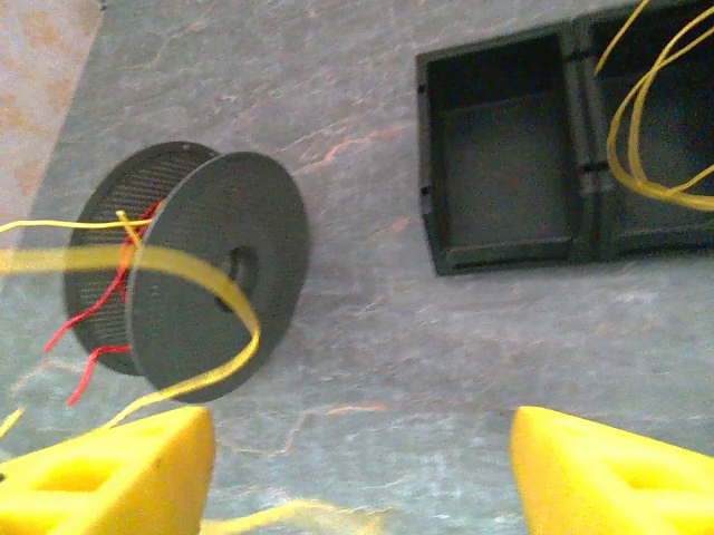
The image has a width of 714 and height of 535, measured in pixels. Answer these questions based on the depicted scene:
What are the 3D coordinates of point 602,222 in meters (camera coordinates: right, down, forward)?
(0.168, -0.029, 0.302)

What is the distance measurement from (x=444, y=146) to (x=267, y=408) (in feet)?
1.000

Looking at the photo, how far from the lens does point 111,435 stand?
0.077 metres

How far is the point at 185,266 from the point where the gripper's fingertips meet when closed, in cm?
22.9

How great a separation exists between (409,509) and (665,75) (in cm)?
42.1

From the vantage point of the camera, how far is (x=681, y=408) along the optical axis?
313 millimetres

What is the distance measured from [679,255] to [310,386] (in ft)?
1.077

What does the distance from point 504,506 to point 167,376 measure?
271 mm

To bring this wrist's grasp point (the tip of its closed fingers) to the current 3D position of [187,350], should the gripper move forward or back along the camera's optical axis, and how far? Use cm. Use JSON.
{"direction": "forward", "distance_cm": 21.5}

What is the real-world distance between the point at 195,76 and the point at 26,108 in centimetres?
31.1

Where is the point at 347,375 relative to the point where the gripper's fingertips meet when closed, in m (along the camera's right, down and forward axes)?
(-0.013, 0.067, 0.309)

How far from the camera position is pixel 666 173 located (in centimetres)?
34.6

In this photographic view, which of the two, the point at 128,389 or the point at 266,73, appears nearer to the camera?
the point at 128,389

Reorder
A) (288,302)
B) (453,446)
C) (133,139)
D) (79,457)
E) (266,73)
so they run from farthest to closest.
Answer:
1. (133,139)
2. (266,73)
3. (288,302)
4. (453,446)
5. (79,457)

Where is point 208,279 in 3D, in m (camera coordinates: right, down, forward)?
(-0.109, 0.011, 0.310)

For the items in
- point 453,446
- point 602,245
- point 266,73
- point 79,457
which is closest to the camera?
point 79,457

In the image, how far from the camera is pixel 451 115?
42.1 cm

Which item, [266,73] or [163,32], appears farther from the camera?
[163,32]

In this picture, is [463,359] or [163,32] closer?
[463,359]

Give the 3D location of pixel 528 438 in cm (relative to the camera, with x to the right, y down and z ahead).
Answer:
(3.3, 3.5, 8.7)

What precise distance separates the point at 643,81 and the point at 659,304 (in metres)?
0.178

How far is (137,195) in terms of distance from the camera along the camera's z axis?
0.316 meters

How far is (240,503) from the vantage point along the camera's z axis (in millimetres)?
410

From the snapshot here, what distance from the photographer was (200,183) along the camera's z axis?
28.2 cm

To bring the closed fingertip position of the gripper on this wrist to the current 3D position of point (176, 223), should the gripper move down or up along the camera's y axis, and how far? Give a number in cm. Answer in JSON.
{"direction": "up", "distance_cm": 6.0}

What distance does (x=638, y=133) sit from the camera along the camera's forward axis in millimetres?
360

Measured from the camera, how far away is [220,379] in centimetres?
34.9
